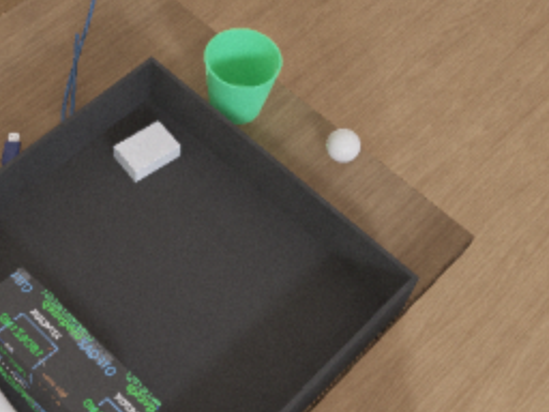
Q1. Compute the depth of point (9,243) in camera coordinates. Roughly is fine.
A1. About 120 cm.

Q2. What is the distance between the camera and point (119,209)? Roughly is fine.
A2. Looks like 125 cm.

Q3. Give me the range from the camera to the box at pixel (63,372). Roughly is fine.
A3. I'd estimate 105 cm.

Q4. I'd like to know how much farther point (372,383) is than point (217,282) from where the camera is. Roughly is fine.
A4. About 89 cm.

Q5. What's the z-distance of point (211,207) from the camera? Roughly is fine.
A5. Roughly 127 cm.

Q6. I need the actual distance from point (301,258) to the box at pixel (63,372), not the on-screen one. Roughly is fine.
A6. Straight line: 32 cm.

